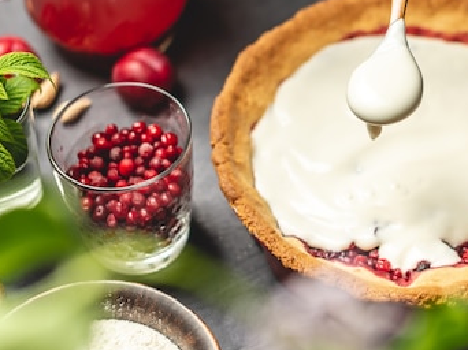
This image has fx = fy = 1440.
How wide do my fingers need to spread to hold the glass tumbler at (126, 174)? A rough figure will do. 8 cm
